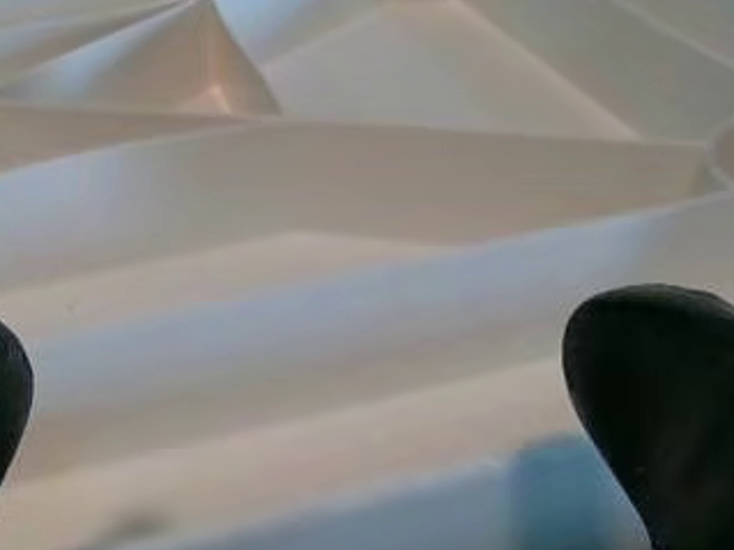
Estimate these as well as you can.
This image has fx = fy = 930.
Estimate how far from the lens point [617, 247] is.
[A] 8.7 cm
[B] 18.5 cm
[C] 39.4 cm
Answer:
B
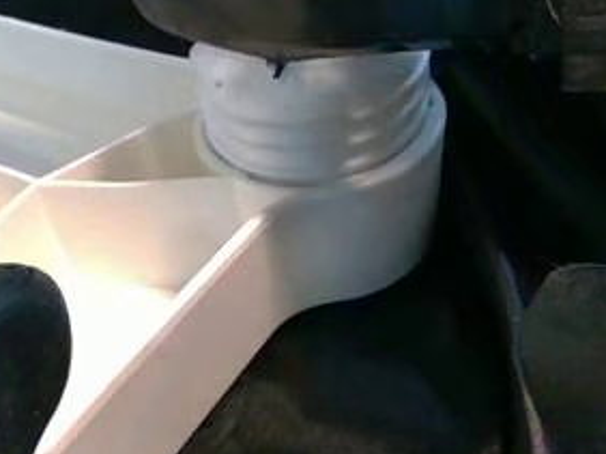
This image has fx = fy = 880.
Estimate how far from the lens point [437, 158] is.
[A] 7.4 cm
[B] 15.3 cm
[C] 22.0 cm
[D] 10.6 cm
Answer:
B
